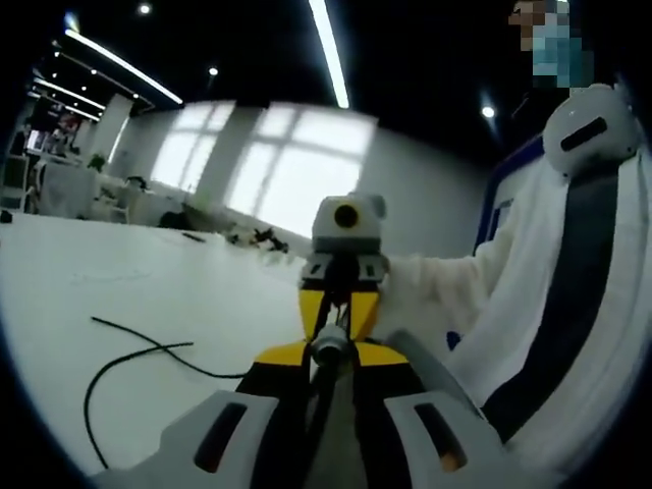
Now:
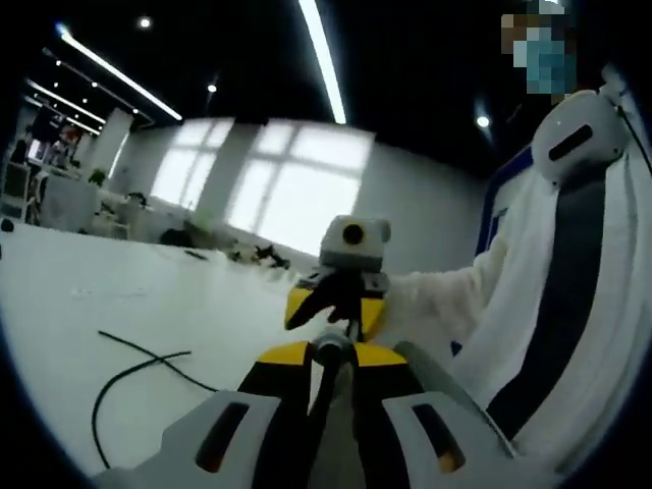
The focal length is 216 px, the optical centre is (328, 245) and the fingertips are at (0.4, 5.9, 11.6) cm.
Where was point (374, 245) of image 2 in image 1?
[369, 226]
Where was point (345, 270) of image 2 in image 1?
[342, 252]
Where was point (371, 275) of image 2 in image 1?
[367, 259]
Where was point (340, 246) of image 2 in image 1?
[333, 229]
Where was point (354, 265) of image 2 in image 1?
[348, 248]
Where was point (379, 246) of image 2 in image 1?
[379, 226]
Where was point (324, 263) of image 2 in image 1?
[317, 250]
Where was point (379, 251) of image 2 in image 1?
[378, 231]
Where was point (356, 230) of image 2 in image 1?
[349, 212]
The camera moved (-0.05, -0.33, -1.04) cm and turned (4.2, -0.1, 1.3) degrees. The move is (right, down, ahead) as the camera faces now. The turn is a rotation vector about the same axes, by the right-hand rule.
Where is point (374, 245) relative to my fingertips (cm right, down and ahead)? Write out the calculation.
Same point in image 1: (369, 226)
Lens distortion: small
With the camera's turn undone = (369, 226) rotated by (-4.2, 0.1, -1.3) degrees = (369, 241)
Parallax in x = 369 - 374 = -5 px, too small to triangulate
Depth by eye ~ 24.8 cm
Right of the camera = (x - centre x) * depth / focal length = (374 - 328) * 24.8 / 216 = 5.3 cm
Down from the camera = (y - centre y) * depth / focal length = (245 - 245) * 24.8 / 216 = 0.0 cm
Offset = (right, down, depth) - fingertips = (5.3, 0.0, 24.8) - (0.4, 5.9, 11.6) = (4.9, -5.9, 13.2) cm
If I closed now, would that point be between the fingertips? no
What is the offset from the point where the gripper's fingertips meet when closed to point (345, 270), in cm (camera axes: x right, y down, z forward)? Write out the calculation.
Same point in image 1: (342, 252)
Lens distortion: small
With the camera's turn undone = (342, 252) rotated by (-4.2, 0.1, -1.3) degrees = (343, 268)
Parallax in x = 343 - 345 = -2 px, too small to triangulate
Depth by eye ~ 25.5 cm
Right of the camera = (x - centre x) * depth / focal length = (345 - 328) * 25.5 / 216 = 2.0 cm
Down from the camera = (y - centre y) * depth / focal length = (270 - 245) * 25.5 / 216 = 3.0 cm
Offset = (right, down, depth) - fingertips = (2.0, 3.0, 25.5) - (0.4, 5.9, 11.6) = (1.6, -2.9, 13.9) cm
If I closed now, would that point be between the fingertips? no
